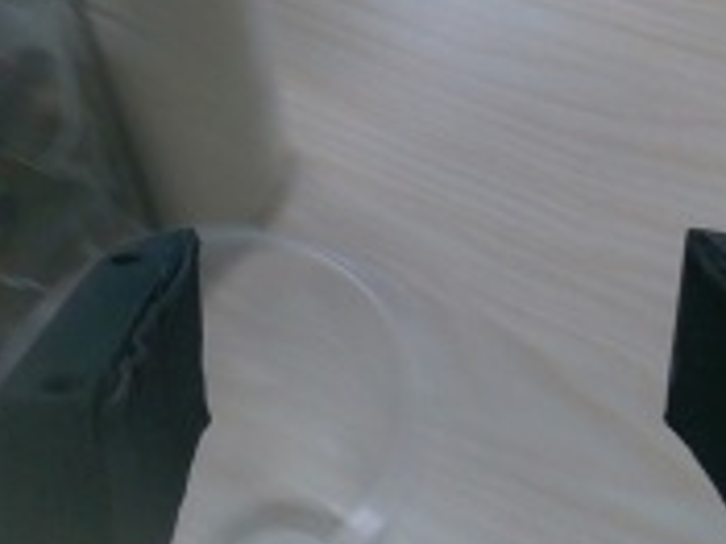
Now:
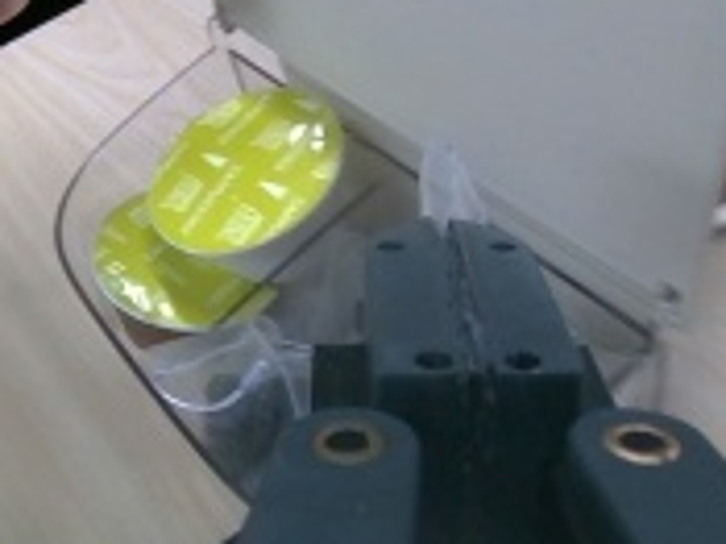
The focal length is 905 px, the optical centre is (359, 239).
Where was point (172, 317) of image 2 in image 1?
out of view
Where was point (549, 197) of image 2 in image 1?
out of view
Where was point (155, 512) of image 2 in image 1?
out of view
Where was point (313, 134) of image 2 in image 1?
out of view
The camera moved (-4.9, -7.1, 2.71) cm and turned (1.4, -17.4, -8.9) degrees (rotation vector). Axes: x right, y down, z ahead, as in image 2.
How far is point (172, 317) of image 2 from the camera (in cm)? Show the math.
In image 1: out of view, so can't triangulate
Depth ~ 23.2 cm
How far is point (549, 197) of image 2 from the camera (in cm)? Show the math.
In image 1: out of view, so can't triangulate
Depth ~ 17.2 cm
